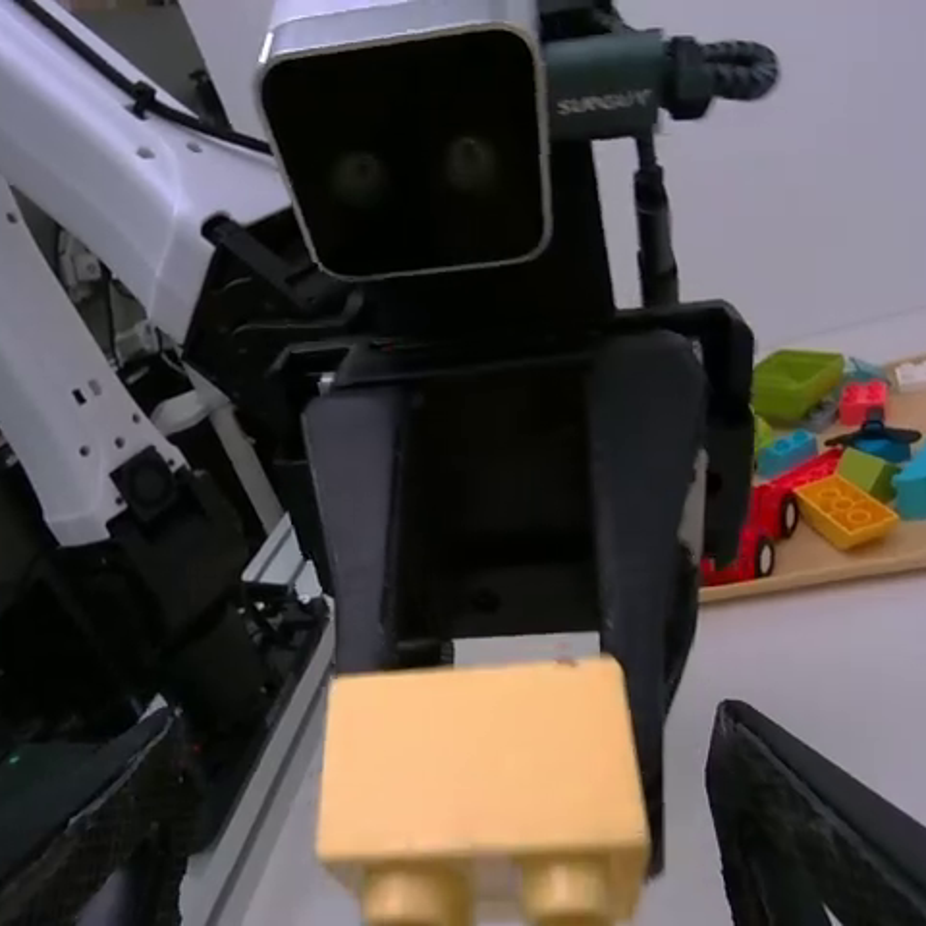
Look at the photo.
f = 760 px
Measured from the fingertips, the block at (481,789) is 20 millimeters away.
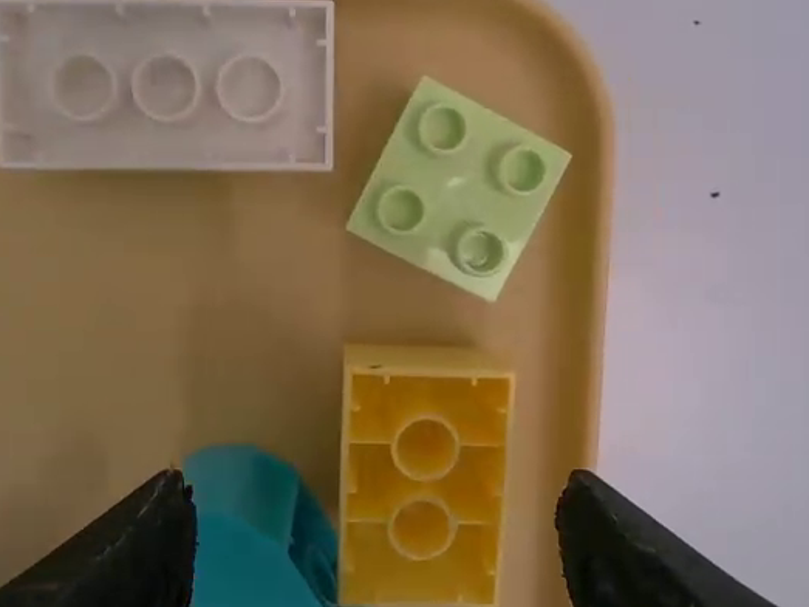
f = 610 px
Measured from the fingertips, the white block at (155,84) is 88 millimeters away.
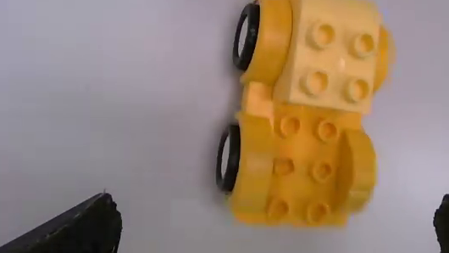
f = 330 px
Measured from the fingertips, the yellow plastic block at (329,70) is 54 millimeters away.
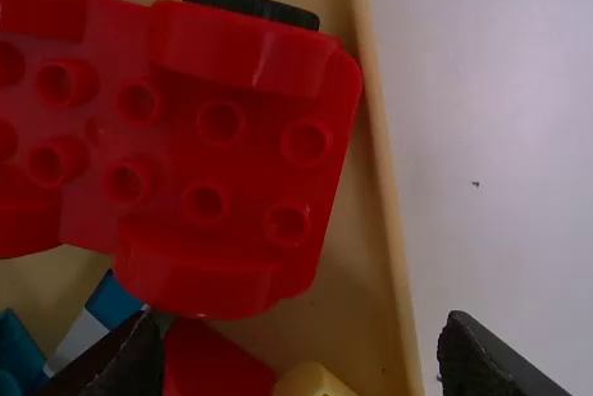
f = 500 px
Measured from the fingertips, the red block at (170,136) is 46 millimeters away.
